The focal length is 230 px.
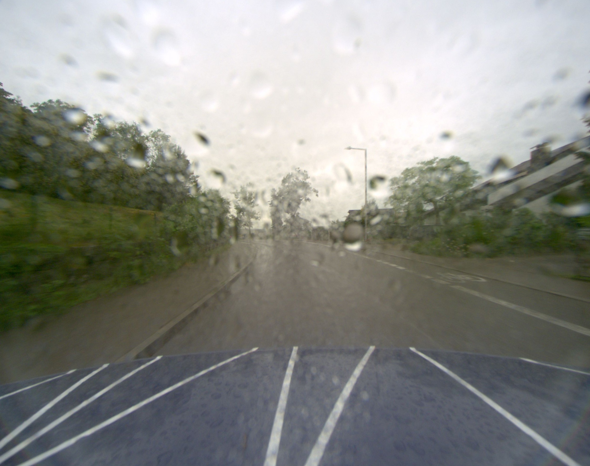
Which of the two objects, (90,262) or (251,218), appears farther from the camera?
(251,218)

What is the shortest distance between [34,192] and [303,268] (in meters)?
13.9

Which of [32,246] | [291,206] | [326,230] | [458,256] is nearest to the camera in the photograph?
[32,246]

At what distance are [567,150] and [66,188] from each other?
105 feet

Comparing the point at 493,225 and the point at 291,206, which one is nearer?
the point at 493,225

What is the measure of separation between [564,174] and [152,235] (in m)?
23.5

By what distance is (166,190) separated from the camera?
23.2 m

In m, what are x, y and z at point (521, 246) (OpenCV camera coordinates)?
(9.40, 0.58, 9.40)

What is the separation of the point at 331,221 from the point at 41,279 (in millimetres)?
27566

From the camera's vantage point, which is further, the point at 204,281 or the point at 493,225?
the point at 493,225

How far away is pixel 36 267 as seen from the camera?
163 inches

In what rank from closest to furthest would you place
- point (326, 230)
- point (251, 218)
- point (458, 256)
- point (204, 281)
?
point (204, 281) → point (458, 256) → point (326, 230) → point (251, 218)

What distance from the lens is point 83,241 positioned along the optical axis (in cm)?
552

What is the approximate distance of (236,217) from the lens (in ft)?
209

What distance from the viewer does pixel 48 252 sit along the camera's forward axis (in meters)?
4.77

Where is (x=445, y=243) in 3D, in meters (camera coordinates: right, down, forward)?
(7.07, 0.50, 10.61)

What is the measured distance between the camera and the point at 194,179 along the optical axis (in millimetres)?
29175

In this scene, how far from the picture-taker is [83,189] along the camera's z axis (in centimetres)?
1430

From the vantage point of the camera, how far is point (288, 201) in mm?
40424

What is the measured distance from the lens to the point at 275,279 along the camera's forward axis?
26.3 feet

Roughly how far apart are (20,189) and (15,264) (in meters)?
11.2

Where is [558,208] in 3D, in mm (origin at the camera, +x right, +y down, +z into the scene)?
(12423, -1166, 10631)

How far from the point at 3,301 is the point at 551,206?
18.7 meters
